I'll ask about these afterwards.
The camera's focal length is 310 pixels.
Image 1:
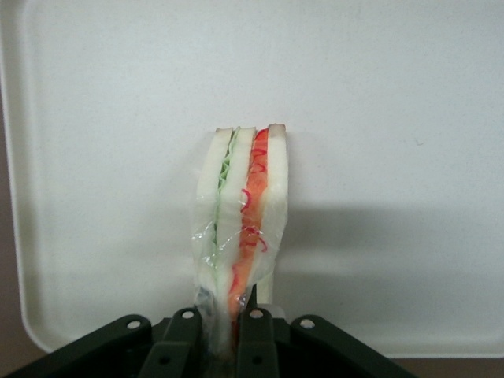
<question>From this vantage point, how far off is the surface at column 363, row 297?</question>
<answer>Around 9.0in.</answer>
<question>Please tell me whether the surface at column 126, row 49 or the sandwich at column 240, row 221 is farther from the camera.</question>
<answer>The surface at column 126, row 49.</answer>
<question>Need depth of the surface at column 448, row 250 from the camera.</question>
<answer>Around 8.8in.</answer>
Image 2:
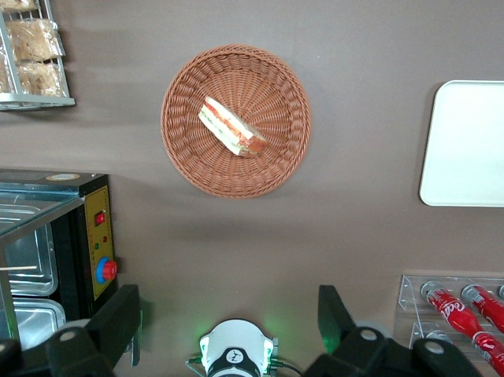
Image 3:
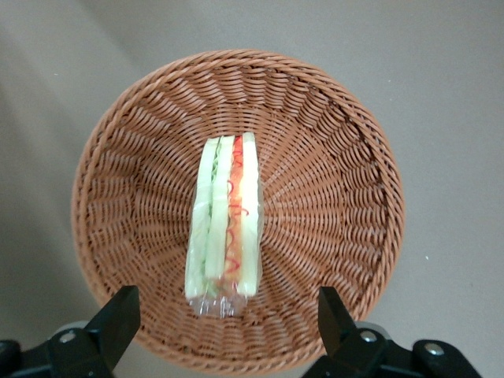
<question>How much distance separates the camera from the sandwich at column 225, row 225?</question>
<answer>Around 8.7in.</answer>
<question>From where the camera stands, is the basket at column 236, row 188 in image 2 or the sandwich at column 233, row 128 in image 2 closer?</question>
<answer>The sandwich.</answer>
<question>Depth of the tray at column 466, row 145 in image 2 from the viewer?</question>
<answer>Around 25.6in.</answer>
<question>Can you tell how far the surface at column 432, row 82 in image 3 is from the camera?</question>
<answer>Around 12.3in.</answer>
